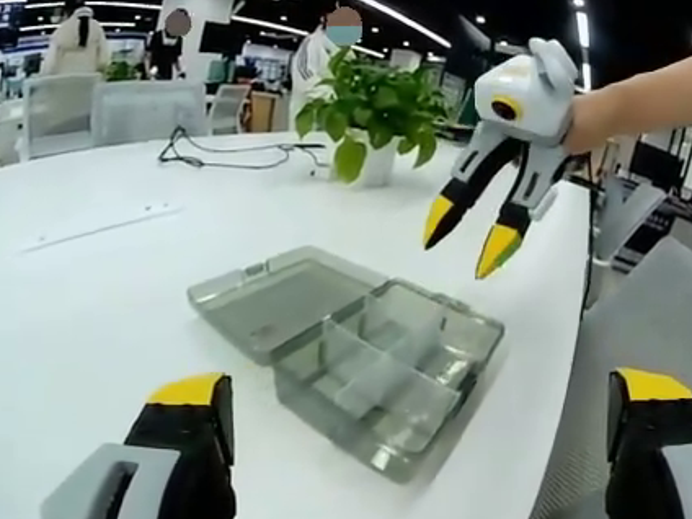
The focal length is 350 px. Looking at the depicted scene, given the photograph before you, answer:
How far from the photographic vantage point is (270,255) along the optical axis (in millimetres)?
431

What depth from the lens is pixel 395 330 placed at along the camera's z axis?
1.065 feet

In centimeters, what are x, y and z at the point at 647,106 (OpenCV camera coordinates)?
(26.6, -13.6, 19.7)

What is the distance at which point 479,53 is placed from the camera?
1825mm

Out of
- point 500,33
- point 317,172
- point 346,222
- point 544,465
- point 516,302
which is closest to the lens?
point 544,465

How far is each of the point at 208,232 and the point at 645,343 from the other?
53.4 centimetres

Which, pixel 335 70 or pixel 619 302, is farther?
pixel 335 70

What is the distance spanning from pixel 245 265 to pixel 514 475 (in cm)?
34.7

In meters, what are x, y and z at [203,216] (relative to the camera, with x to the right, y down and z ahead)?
(-0.227, -0.062, 0.505)

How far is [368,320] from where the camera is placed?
0.309 meters

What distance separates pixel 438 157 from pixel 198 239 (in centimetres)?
117.1

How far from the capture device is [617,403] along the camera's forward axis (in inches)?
2.72

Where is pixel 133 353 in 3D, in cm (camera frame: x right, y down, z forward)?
(-18.4, 8.2, 24.4)

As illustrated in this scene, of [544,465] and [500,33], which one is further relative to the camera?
[500,33]

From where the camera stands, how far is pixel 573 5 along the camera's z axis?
2689mm

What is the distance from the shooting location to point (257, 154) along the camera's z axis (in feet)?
3.036

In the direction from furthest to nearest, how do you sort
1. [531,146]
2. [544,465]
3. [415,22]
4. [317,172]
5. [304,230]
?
1. [415,22]
2. [317,172]
3. [304,230]
4. [531,146]
5. [544,465]

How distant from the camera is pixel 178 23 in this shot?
9.624 ft

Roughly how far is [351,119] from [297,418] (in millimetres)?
604

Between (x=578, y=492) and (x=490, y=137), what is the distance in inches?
11.97

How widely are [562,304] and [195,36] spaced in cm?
569.7

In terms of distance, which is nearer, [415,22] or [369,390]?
[369,390]

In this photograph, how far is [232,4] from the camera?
13.692 ft
